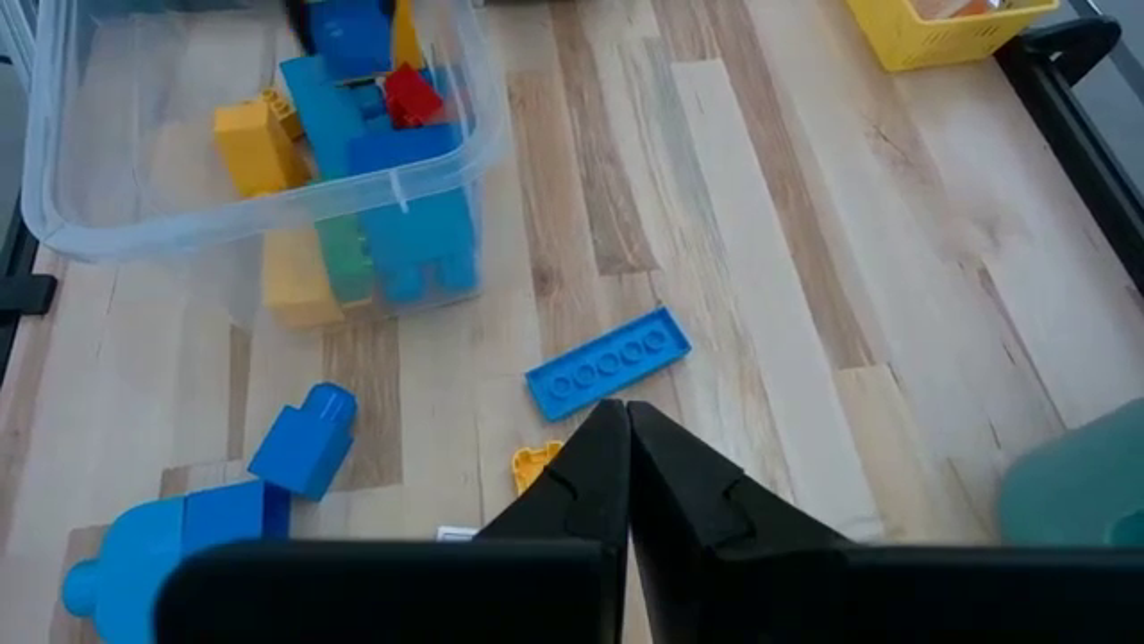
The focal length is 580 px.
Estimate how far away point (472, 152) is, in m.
0.26
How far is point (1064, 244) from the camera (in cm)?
40.2
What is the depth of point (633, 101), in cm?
44.6
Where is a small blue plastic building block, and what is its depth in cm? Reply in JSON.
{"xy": [646, 346], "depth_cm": 35.2}
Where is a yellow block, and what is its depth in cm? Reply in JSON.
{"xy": [299, 301], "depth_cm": 33.2}
